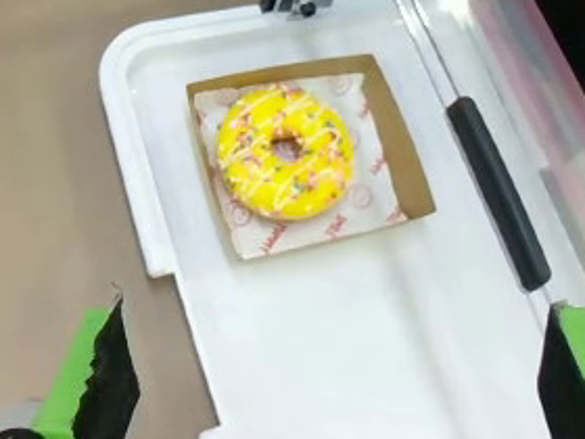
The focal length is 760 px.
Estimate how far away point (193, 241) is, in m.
0.48
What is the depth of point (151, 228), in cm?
46.0
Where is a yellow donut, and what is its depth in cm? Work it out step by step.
Location: (285, 145)
Edges: (218, 152), (352, 152)
Apparent size = 352 - 218 = 134 px
Physical size ≈ 9.0 cm
Distance = focal length × physical size / apparent size = 760 × 9.0 / 134 = 51.0 cm
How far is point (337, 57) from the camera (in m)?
0.55
